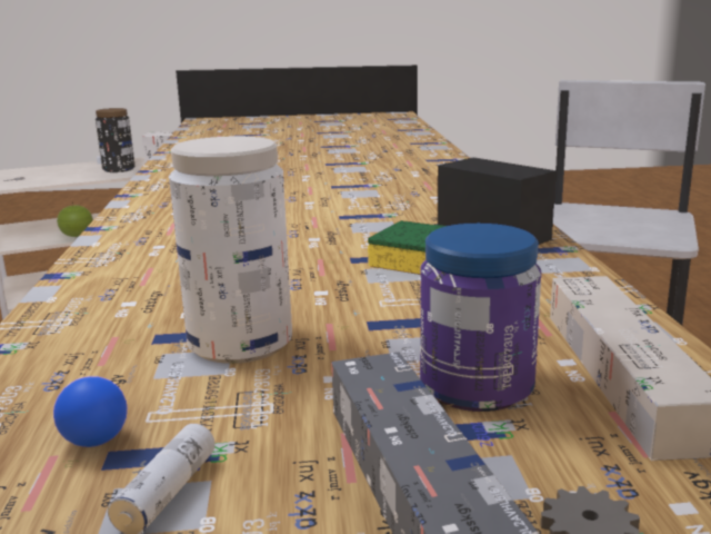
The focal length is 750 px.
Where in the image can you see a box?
(642, 372)

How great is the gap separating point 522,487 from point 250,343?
0.729ft

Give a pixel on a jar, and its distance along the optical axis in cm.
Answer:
(231, 247), 50.5 cm

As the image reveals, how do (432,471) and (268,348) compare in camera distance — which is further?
(268,348)

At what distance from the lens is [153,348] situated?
1.859 feet

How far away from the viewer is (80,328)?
607 millimetres

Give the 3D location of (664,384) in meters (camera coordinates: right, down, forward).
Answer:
(0.174, 0.066, 0.417)

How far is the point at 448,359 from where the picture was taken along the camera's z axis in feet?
1.49

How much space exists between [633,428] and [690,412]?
0.04 meters

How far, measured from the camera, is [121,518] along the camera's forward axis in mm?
361

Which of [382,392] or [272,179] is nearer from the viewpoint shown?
[382,392]

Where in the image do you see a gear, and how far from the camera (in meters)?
(588, 514), 0.360 meters

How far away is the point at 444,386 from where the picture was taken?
0.46 meters

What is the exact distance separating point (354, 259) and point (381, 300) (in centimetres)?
11.6

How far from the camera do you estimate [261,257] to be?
516 mm

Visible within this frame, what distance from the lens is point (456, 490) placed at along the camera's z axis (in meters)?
0.33

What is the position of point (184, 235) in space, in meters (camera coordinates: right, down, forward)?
(-0.115, -0.021, 0.513)

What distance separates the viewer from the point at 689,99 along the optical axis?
2.18 metres

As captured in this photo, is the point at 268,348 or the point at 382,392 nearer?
the point at 382,392
